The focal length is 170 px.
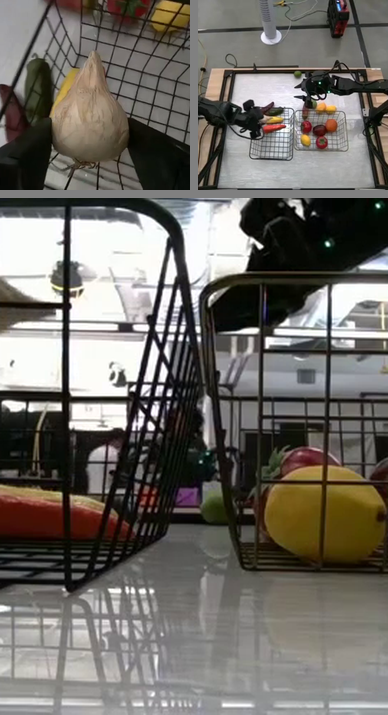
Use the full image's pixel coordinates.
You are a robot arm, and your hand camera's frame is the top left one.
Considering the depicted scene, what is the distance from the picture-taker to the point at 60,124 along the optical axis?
8.9 cm

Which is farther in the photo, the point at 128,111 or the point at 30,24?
the point at 30,24

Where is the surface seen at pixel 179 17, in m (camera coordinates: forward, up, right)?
(0.284, 0.120, 0.130)

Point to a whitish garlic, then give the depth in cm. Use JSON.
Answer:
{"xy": [89, 116], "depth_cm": 8.6}

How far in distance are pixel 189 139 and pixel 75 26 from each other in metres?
0.275

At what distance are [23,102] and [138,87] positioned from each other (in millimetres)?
197

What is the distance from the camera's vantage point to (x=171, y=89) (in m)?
0.300

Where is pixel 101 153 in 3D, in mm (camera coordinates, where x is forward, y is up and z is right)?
(87, -30, 3)

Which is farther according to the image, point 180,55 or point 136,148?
point 180,55

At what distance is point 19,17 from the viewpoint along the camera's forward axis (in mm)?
328

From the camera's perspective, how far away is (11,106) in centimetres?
24.4

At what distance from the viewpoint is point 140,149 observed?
88 millimetres

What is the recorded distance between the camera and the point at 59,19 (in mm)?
330

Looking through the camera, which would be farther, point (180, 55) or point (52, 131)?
point (180, 55)

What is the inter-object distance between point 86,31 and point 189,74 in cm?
19.5

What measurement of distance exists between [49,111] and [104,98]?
0.189 m

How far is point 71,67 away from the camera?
0.304 m

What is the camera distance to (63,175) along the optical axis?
258 mm
